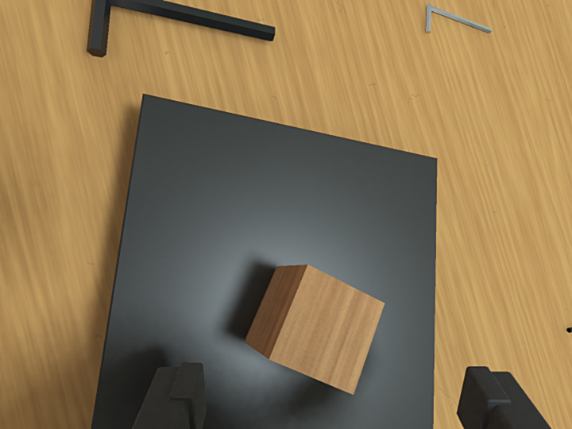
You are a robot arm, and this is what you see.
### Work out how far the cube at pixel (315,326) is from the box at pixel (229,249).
The distance is about 5.1 centimeters.

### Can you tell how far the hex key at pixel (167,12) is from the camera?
About 18.9 centimeters from the camera.

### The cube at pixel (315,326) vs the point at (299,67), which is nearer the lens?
The cube at pixel (315,326) is in front.

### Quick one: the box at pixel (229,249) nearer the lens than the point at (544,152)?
Yep.

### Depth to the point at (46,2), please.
Around 17.6 centimeters.

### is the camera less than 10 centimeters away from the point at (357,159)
Nope.

